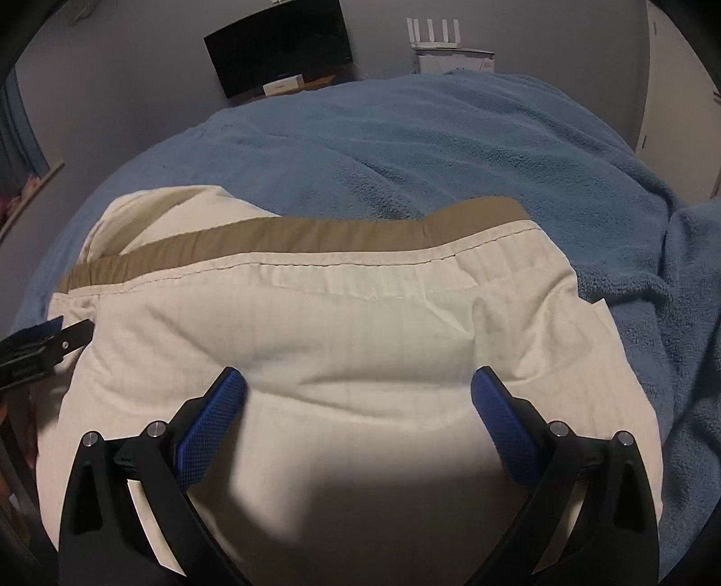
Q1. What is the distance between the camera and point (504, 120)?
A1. 30.7 cm

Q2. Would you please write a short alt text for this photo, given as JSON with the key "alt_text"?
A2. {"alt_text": "A gripper with blue pads in front of a cream cloth item with a tan band, lying on blue fabric in a room"}

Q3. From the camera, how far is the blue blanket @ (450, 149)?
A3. 27.6 cm

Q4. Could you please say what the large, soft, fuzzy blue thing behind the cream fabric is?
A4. It is a blue blanket.

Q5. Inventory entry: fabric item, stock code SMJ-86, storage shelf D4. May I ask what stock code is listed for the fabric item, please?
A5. Stock code SMJ-86

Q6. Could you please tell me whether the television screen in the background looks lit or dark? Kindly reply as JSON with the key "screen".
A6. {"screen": "dark"}

